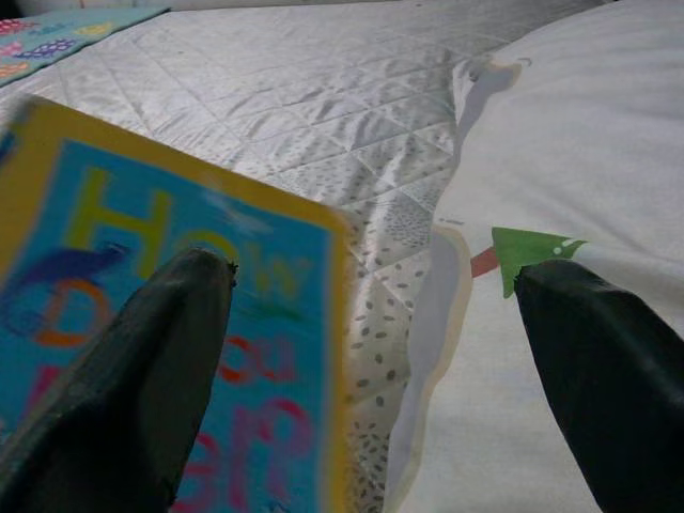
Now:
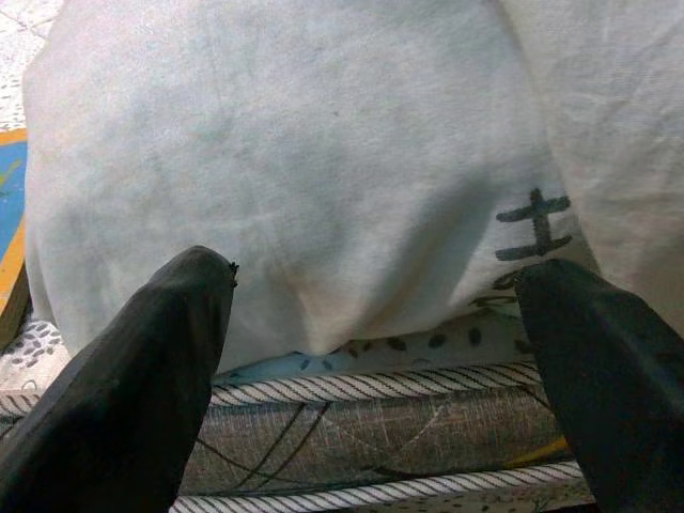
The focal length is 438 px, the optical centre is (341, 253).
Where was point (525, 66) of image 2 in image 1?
out of view
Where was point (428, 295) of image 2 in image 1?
out of view
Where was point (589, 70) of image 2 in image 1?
out of view
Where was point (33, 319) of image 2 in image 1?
out of view
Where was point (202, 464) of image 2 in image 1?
out of view
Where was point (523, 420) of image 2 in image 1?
out of view
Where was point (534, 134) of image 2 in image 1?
out of view
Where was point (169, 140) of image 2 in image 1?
out of view
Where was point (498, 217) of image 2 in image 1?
out of view
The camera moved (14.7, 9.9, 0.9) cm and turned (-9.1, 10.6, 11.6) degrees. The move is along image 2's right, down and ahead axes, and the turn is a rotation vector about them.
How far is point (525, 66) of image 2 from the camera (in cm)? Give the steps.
Same point in image 1: out of view, so can't triangulate
Depth by eye: about 8.8 cm
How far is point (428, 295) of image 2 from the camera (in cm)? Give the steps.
Same point in image 1: out of view, so can't triangulate
Depth by eye: about 12.9 cm
